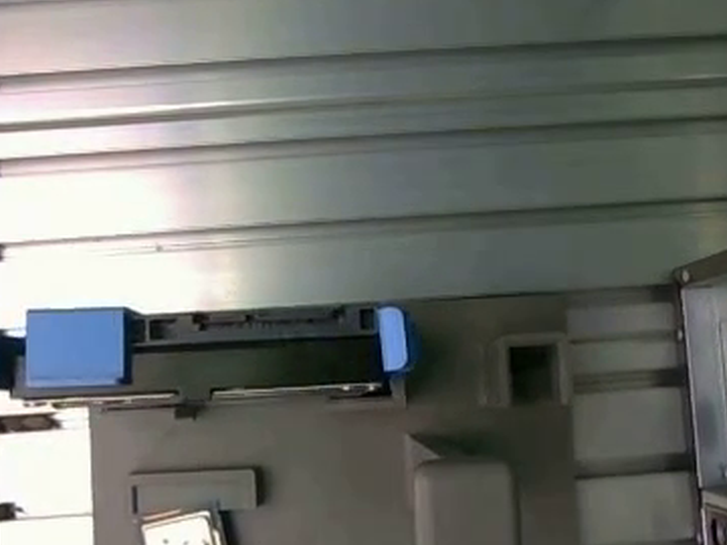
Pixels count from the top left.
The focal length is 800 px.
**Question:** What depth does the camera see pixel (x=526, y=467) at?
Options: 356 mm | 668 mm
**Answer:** 356 mm

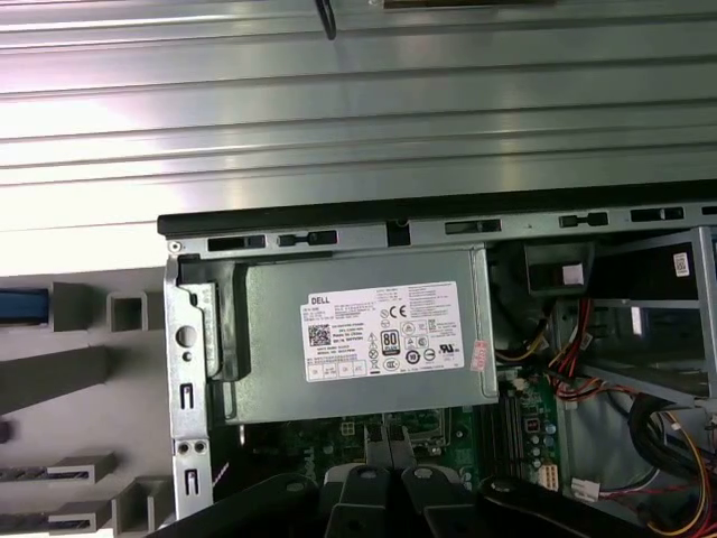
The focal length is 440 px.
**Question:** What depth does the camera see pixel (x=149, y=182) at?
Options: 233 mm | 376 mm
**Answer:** 376 mm

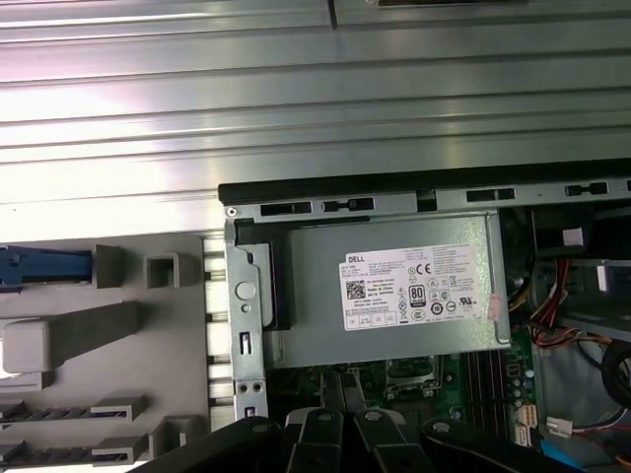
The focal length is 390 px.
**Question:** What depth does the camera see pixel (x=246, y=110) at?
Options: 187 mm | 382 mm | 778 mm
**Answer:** 382 mm

